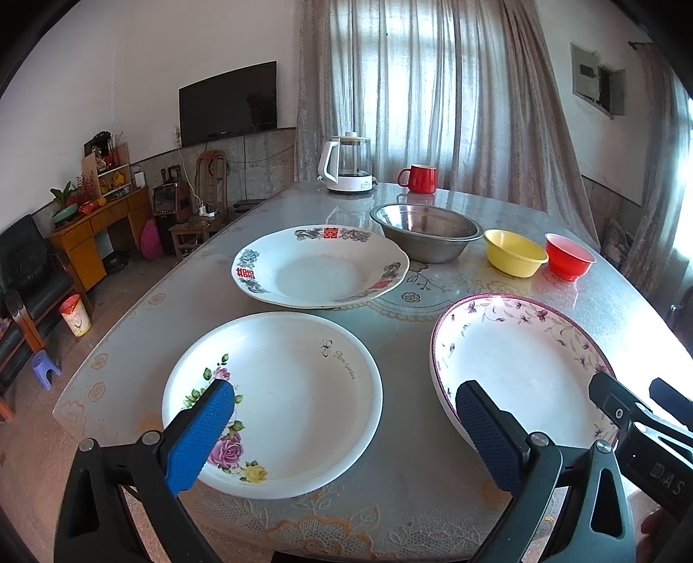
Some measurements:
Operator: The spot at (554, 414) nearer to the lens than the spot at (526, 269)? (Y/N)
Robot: Y
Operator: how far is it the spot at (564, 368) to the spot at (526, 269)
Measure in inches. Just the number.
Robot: 7.0
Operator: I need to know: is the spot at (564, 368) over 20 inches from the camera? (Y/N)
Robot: N
